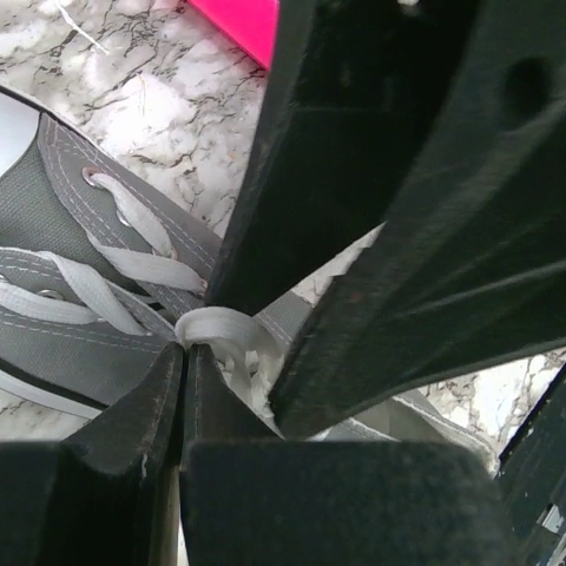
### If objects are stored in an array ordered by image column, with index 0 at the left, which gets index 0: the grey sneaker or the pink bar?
the grey sneaker

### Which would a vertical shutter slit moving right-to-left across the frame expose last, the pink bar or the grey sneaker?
the grey sneaker

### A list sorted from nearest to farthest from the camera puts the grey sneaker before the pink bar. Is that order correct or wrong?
correct

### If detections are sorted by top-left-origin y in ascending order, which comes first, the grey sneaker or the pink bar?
the pink bar

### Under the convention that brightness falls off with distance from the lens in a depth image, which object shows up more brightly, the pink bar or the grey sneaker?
the grey sneaker

